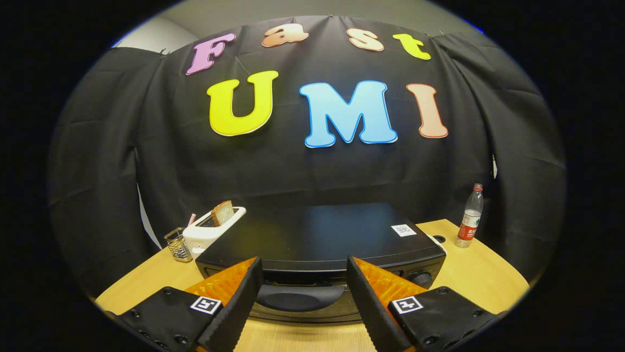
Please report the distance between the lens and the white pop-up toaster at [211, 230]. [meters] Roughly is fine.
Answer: I'd say 0.31m.
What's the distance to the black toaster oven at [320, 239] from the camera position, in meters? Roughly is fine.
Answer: I'd say 0.23m.
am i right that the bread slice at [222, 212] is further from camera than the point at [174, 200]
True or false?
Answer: false
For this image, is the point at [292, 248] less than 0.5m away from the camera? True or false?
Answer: true
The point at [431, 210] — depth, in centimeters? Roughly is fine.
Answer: Approximately 65cm.
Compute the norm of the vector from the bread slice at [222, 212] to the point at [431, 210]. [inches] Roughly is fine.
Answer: Best guess: 31in.
